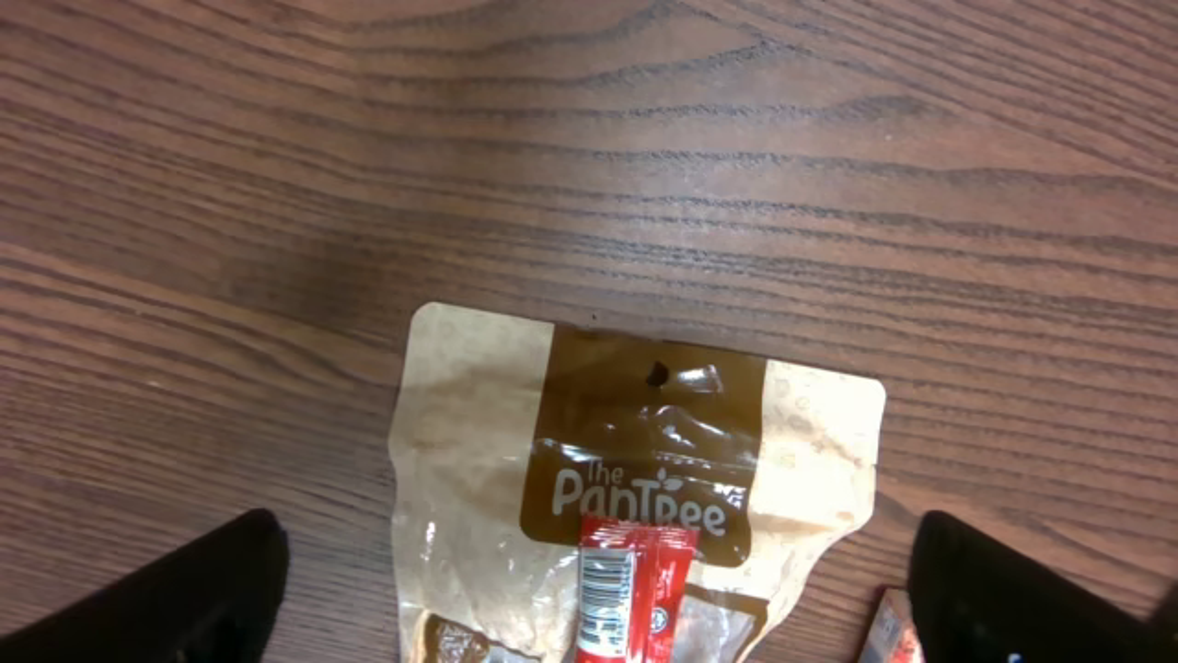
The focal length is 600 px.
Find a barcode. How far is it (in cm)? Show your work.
Position in the image: (608, 564)
Endpoints: (583, 602), (631, 603)
Apparent span = sqrt((631 - 583)^2 + (603 - 602)^2) = 48 px
True span: about 1.4 cm
Distance from the camera = focal length * true span / apparent span = 600 * 1.4 / 48 = 17.5 cm
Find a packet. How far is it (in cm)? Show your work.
Position in the image: (562, 422)
Endpoints: (395, 478), (824, 548)
Apparent span = sqrt((824 - 395)^2 + (548 - 478)^2) = 435 px
True span: about 13.7 cm
Distance from the camera = focal length * true span / apparent span = 600 * 13.7 / 435 = 18.9 cm
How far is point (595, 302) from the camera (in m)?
0.189
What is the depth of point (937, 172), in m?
0.188
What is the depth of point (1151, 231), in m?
0.196
